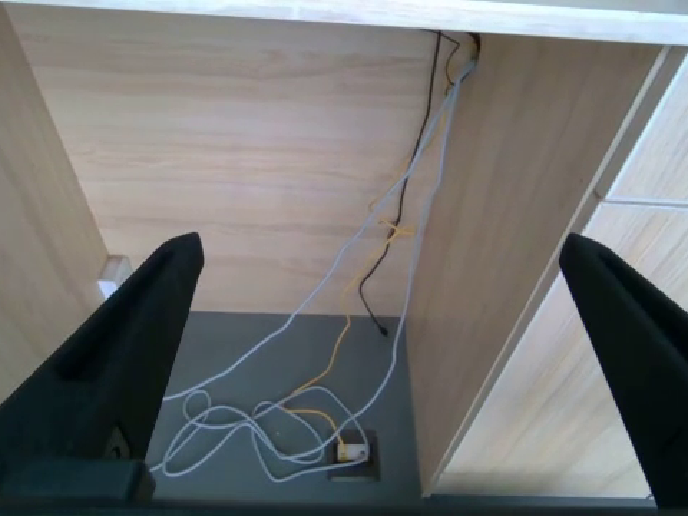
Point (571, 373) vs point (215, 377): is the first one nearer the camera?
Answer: yep
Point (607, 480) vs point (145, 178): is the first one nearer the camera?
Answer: yep
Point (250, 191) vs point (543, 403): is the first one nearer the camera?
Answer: nope
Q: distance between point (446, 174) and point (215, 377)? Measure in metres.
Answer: 0.696 meters
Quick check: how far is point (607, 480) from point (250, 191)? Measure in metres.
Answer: 0.856 meters
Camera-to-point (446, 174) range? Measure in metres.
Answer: 0.870 meters
